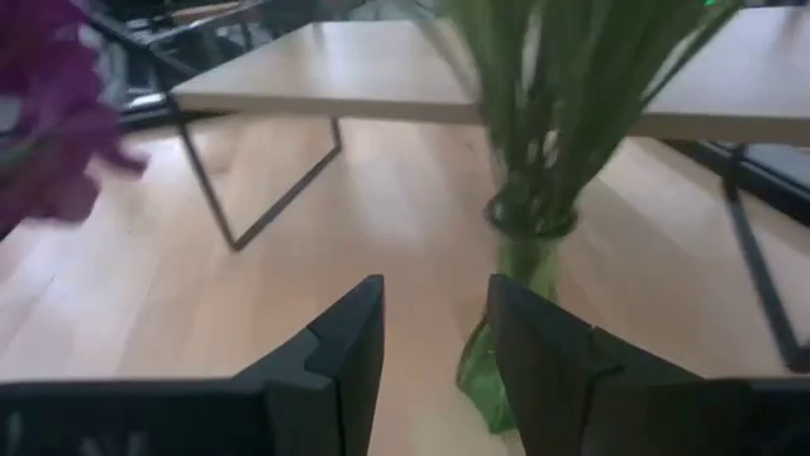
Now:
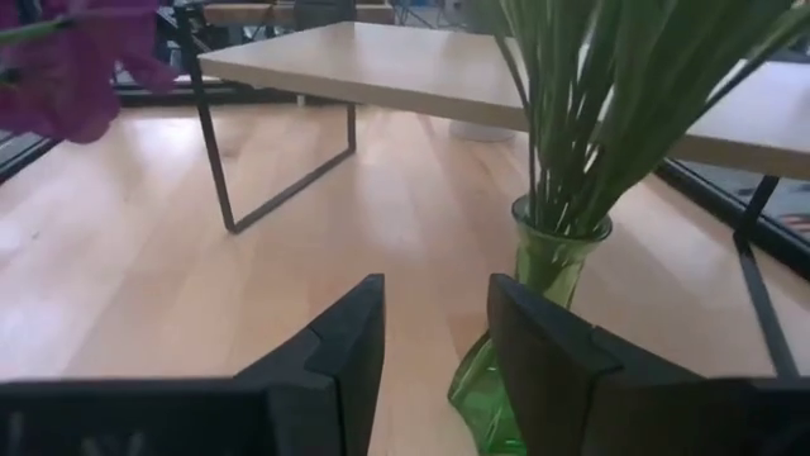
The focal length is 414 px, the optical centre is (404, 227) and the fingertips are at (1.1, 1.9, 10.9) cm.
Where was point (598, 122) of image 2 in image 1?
[551, 123]
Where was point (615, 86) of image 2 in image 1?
[560, 93]
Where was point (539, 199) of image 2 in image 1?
[509, 200]
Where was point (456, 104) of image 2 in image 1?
[436, 109]
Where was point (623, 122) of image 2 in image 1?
[573, 124]
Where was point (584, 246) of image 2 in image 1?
[556, 239]
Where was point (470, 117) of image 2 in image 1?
[450, 118]
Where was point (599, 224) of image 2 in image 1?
[568, 216]
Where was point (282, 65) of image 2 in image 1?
[259, 86]
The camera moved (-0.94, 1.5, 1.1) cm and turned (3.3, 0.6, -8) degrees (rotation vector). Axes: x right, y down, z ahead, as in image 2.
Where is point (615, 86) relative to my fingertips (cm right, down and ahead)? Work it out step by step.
In image 1: (560, 93)
Lens distortion: small
Corrected for the turn = (560, 93) rotated by (-3.3, -0.6, 8) degrees = (568, 141)
Shift in y = 141 - 86 = 55 px
Pixels from centre = 141 - 227 = -86 px
Depth = (focal length * move down - pixels from centre * move ahead) / shift = (414 * 1.5 - (-86) * 1.1) / 55 = (621 - (-94.6)) / 55 = 715.6 / 55 = 13.0 cm
Right of the camera = (x - centre x) * depth / focal length = (615 - 404) * 13.0 / 414 = 6.6 cm
Down from the camera = (y - centre y) * depth / focal length = (86 - 227) * 13.0 / 414 = -4.4 cm
Offset = (right, down, depth) - fingertips = (6.6, -4.4, 13.0) - (1.1, 1.9, 10.9) = (5.5, -6.3, 2.1) cm
Is that point where the fingertips would close? no
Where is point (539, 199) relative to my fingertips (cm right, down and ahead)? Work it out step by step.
In image 1: (509, 200)
Lens distortion: small
Corrected for the turn = (509, 200) rotated by (-3.3, -0.6, 8) degrees = (505, 238)
Shift in y = 238 - 199 = 39 px
Pixels from centre = 238 - 227 = 11 px
Depth = (focal length * move down - pixels from centre * move ahead) / shift = (414 * 1.5 - 11 * 1.1) / 39 = (621 - 12.1) / 39 = 608.9 / 39 = 15.6 cm
Right of the camera = (x - centre x) * depth / focal length = (539 - 404) * 15.6 / 414 = 5.1 cm
Down from the camera = (y - centre y) * depth / focal length = (199 - 227) * 15.6 / 414 = -1.1 cm
Offset = (right, down, depth) - fingertips = (5.1, -1.1, 15.6) - (1.1, 1.9, 10.9) = (4.0, -3.0, 4.7) cm
Is that point where the fingertips would close? no
